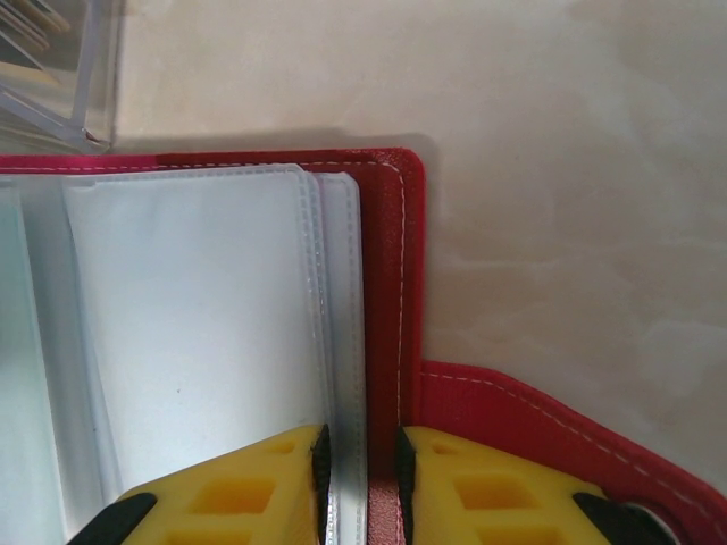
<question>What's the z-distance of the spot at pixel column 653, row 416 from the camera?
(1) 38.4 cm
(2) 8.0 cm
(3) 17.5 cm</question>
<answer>2</answer>
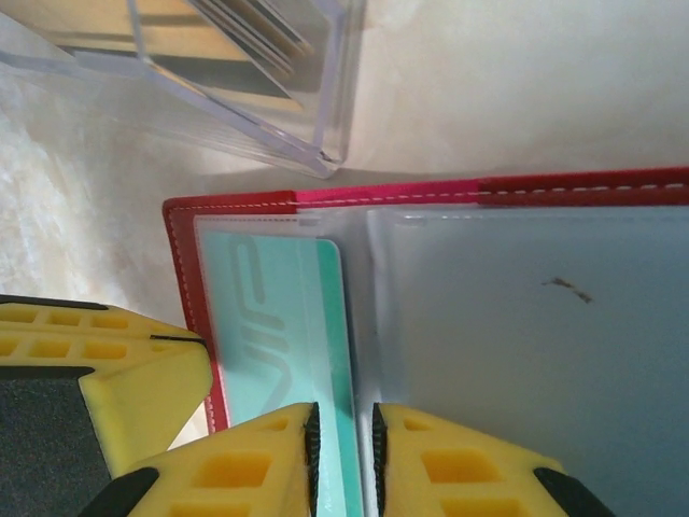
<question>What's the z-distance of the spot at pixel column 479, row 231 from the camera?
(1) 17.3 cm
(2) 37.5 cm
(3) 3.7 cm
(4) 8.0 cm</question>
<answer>4</answer>
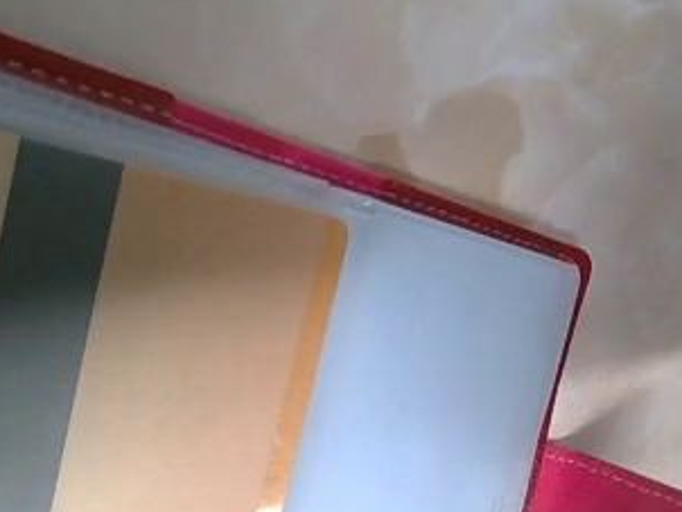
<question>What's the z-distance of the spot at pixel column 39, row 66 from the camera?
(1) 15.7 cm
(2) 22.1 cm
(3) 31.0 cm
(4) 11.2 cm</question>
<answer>4</answer>
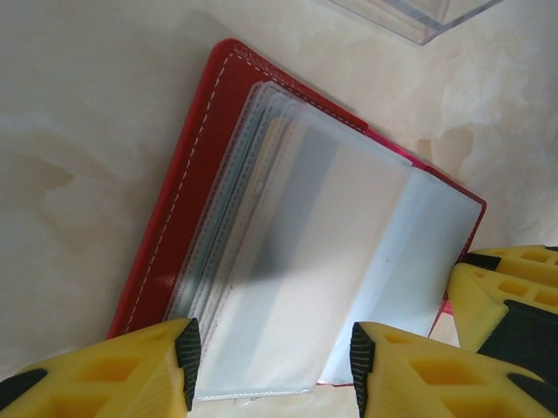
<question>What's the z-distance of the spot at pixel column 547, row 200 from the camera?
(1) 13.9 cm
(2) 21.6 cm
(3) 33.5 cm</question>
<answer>2</answer>
